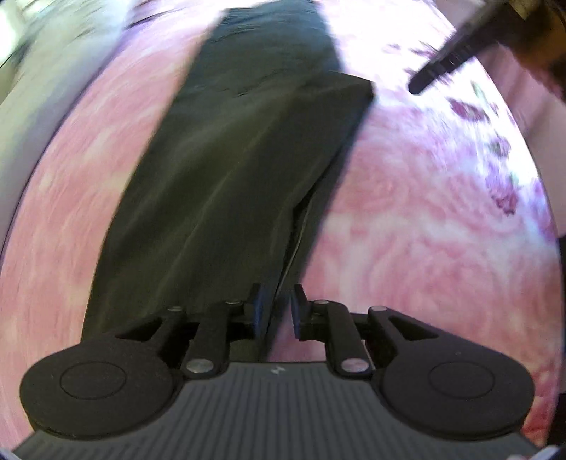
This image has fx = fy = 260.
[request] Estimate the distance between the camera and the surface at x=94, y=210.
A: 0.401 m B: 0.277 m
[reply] B
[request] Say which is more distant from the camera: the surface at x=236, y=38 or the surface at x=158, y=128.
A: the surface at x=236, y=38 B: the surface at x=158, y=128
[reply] A
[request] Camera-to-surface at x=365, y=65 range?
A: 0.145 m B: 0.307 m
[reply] B
